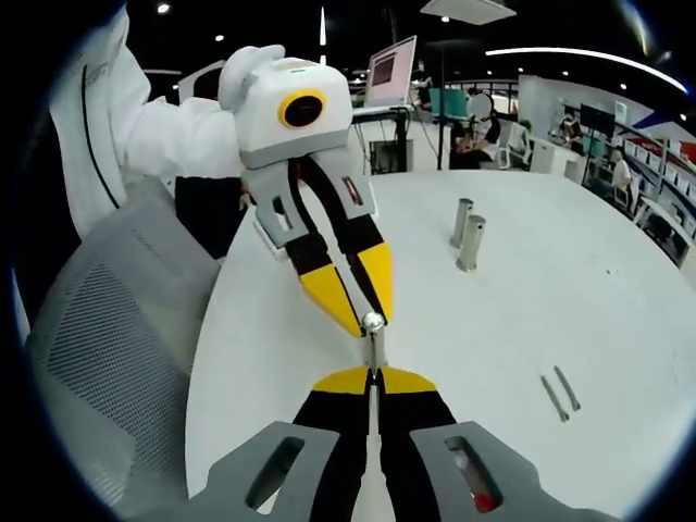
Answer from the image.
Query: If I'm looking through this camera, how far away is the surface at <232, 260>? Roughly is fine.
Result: 31 cm
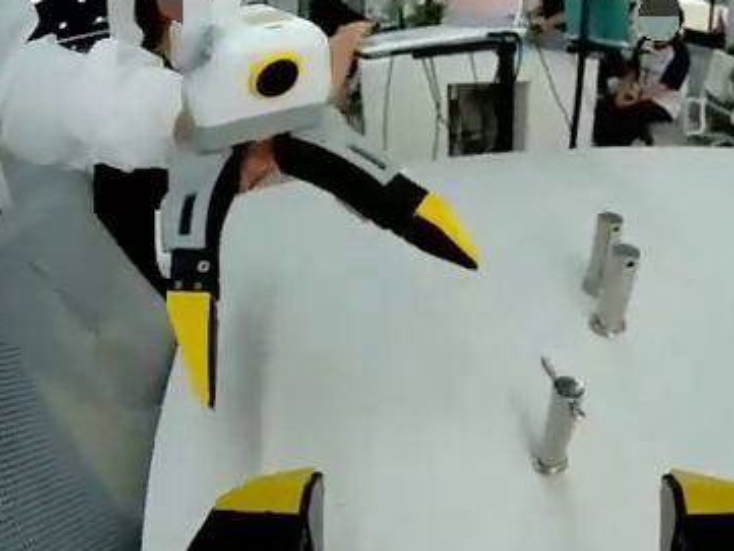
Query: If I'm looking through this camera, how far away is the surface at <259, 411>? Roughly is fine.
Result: 26 cm
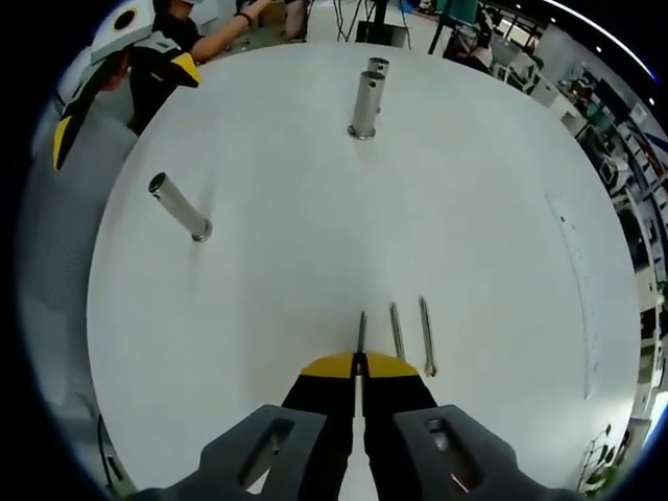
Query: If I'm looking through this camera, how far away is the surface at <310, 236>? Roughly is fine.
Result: 15 cm
